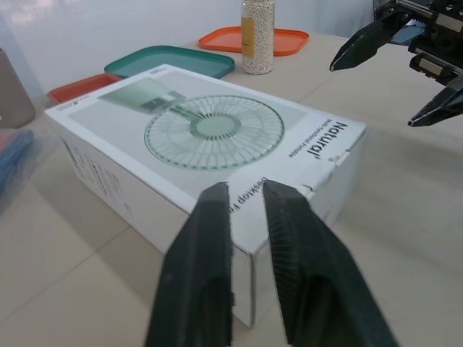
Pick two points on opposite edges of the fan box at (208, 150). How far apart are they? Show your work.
Physical span ≈ 16.5 cm
Edges: (139, 231), (259, 92)
Apparent span = √((259 - 139)² + (231 - 92)²) = 184 px
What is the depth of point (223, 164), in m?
0.192
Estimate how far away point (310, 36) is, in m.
0.737
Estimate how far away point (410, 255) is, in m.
0.242
